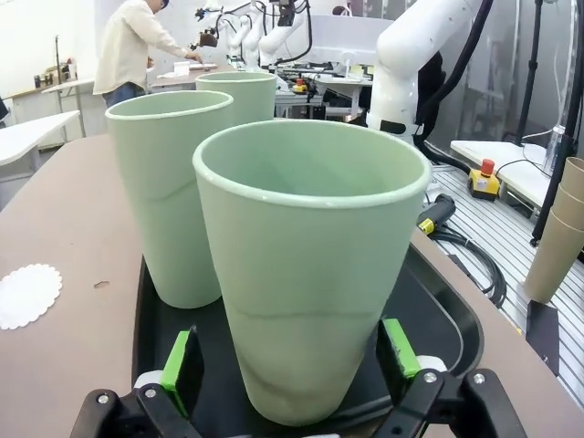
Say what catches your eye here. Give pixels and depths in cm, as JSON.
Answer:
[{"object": "coaster", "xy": [27, 294], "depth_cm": 24.9}]

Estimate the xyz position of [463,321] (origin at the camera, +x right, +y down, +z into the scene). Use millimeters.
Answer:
(144, 82, 240)

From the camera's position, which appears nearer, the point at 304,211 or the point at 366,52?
the point at 304,211

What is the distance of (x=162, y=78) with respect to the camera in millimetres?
1843

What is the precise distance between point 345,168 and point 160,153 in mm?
104

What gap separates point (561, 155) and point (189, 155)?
0.550 metres

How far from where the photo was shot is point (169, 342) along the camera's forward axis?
0.742 ft

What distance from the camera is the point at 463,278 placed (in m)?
0.298

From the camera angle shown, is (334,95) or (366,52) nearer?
(366,52)

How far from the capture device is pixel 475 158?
88.4 centimetres

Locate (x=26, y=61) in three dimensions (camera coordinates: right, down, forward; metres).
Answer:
(-3.457, -2.114, 2.960)

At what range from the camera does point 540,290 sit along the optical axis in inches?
17.47

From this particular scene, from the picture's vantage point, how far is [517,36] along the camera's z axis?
213.8cm

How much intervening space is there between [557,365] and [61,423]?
1.837 feet

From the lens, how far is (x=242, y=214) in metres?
0.091

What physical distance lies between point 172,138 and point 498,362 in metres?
0.283

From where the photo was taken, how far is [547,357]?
338 mm

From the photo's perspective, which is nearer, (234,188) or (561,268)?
(234,188)
